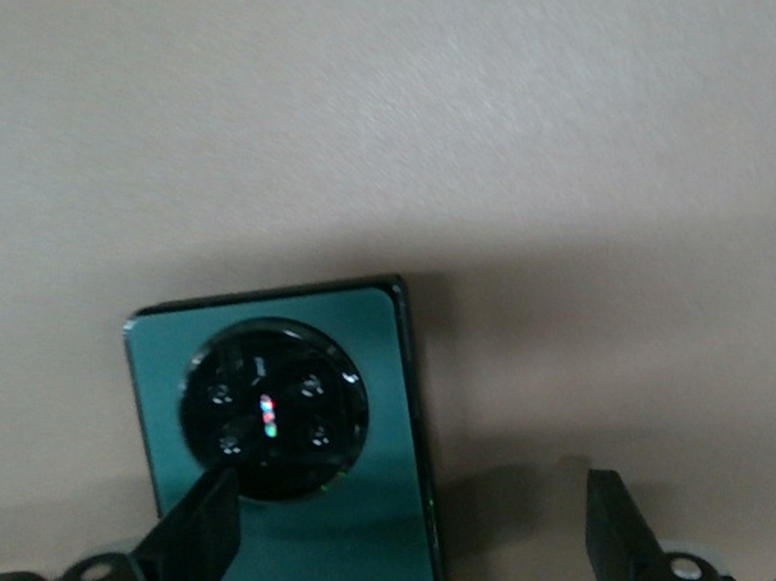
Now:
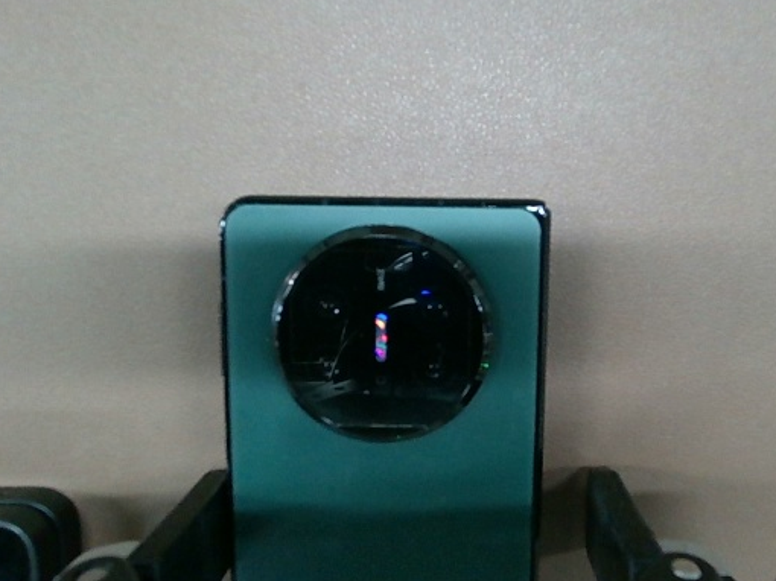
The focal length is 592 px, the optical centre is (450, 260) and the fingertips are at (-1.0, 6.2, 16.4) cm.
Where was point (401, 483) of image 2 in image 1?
[309, 536]
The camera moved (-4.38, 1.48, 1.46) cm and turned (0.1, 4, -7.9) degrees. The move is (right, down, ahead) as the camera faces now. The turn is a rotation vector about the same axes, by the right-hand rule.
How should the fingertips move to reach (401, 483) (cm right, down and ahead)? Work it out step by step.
In image 1: (309, 536)
Lens distortion: small
Without the rotation = (309, 536) rotated by (-0.1, -4, 7.9) degrees = (227, 518)
Parallax in x = 227 - 401 = -174 px
Pixels from centre = 227 - 450 = -223 px
Depth = (focal length * move right - pixels from centre * move ahead) / parallax = (592 * (-4.38) - (-223) * 1.46) / (-174) = (-2592.96 - (-325.58)) / (-174) = -2267.38 / (-174) = 13.0 cm
Right of the camera = (x - centre x) * depth / focal length = (401 - 450) * 13.0 / 592 = -1.1 cm
Down from the camera = (y - centre y) * depth / focal length = (483 - 260) * 13.0 / 592 = 4.9 cm
Offset = (right, down, depth) - fingertips = (-1.1, 4.9, 13.0) - (-1.0, 6.2, 16.4) = (-0.1, -1.3, -3.4) cm
If I closed now, would that point be between the fingertips? maybe
